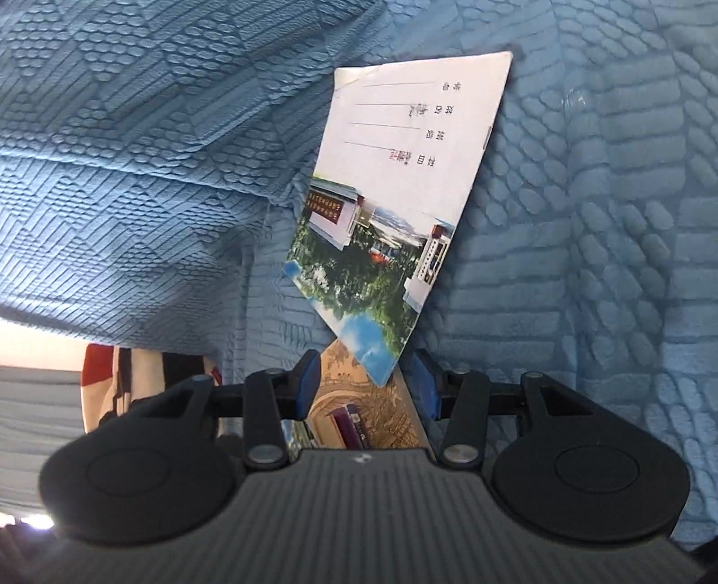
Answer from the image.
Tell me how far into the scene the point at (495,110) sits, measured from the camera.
12.4 centimeters
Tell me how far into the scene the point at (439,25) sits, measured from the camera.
15.2 centimeters
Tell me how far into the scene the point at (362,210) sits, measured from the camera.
19.5 centimeters
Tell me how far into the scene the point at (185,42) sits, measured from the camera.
16.3 centimeters
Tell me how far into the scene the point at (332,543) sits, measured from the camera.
3.7 centimeters
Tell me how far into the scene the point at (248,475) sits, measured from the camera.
5.2 centimeters
